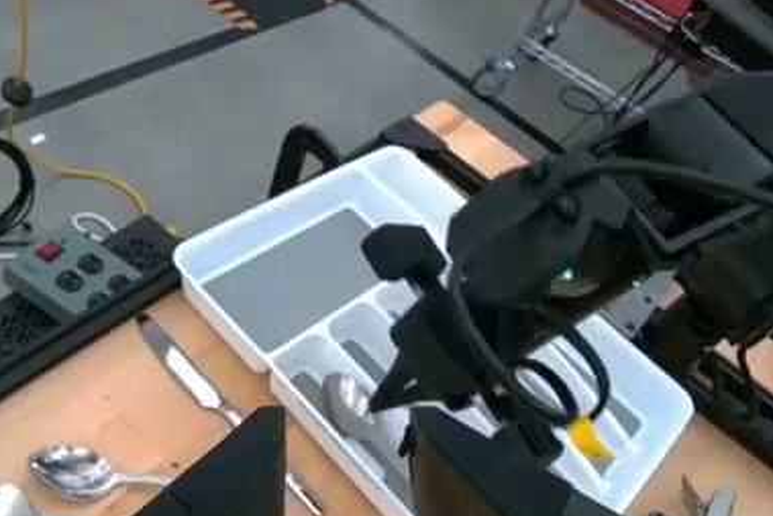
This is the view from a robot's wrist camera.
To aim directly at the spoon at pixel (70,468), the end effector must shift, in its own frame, down.
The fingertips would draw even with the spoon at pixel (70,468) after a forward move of 0.296 metres.
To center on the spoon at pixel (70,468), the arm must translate left.
